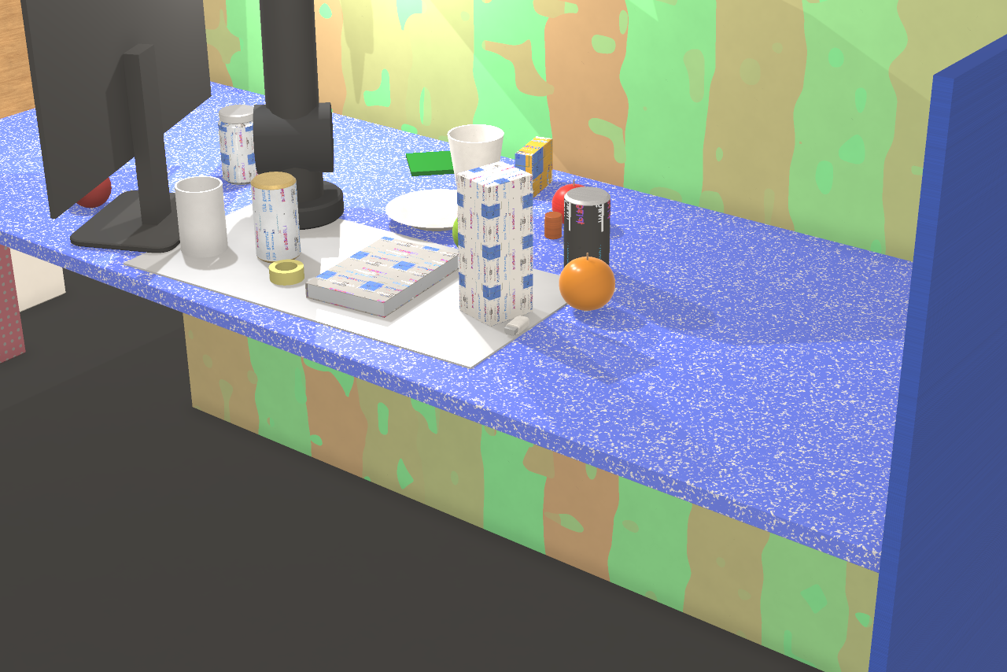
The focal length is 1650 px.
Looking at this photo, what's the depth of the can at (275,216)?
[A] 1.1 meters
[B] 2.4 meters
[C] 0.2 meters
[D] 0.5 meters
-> [B] 2.4 meters
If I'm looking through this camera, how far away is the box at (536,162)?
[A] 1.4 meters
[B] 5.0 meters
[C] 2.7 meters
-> [C] 2.7 meters
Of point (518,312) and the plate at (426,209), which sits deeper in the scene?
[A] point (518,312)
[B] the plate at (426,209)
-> [B] the plate at (426,209)
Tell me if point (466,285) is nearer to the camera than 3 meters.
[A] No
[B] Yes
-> [B] Yes
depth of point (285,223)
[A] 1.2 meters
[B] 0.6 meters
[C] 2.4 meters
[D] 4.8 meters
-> [C] 2.4 meters
